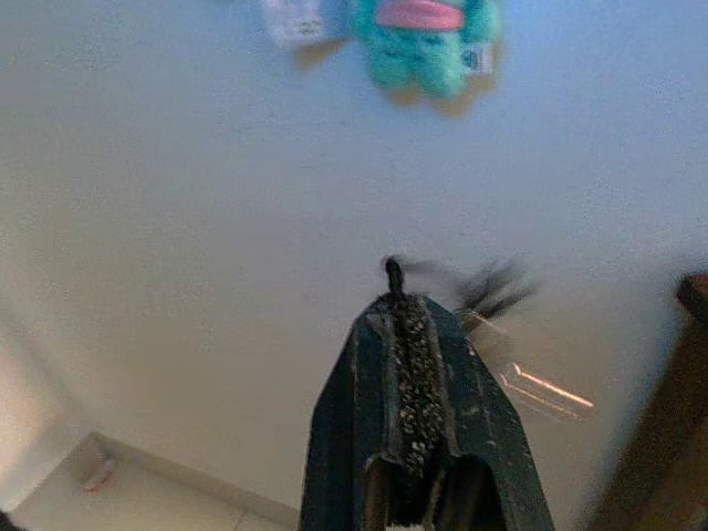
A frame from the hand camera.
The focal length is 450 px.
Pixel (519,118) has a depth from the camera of 273 mm.
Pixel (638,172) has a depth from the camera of 266 mm.
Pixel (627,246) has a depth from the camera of 291 mm.
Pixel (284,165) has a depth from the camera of 361 mm.
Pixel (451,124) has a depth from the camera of 288 mm.
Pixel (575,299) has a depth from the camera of 322 mm.
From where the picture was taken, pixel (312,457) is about 72 mm away.
